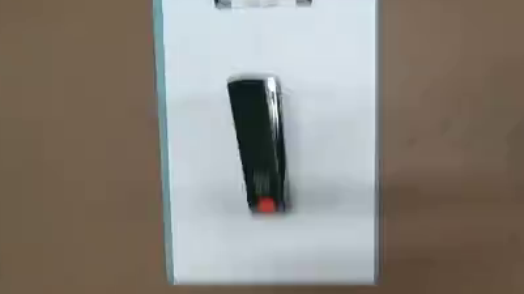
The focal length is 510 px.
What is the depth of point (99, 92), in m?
0.509
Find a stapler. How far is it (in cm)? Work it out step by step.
Pixel: (256, 144)
Opposite edges: (253, 75), (263, 213)
Apparent size = sqrt((263 - 253)^2 + (213 - 75)^2) = 138 px
Real size ≈ 12.3 cm
Depth = focal length * real size / apparent size = 510 * 12.3 / 138 = 45.5 cm
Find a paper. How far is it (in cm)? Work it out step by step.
Pixel: (328, 128)
Opposite edges: (159, 128), (377, 126)
Apparent size = sqrt((377 - 159)^2 + (128 - 126)^2) = 218 px
Real size ≈ 22.0 cm
Depth = focal length * real size / apparent size = 510 * 22.0 / 218 = 51.5 cm
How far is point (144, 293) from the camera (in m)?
0.535
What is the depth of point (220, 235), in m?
0.523
